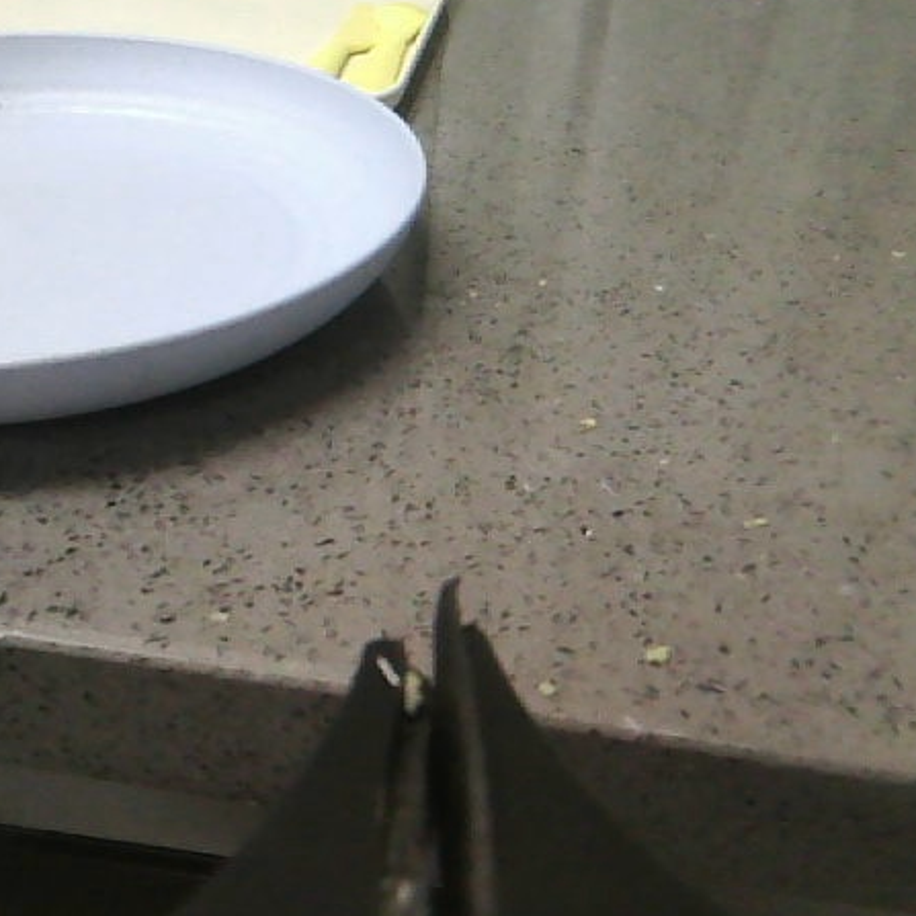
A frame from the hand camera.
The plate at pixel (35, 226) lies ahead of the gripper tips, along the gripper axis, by twenty centimetres.
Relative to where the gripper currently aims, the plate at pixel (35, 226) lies twelve centimetres to the left and two centimetres up.
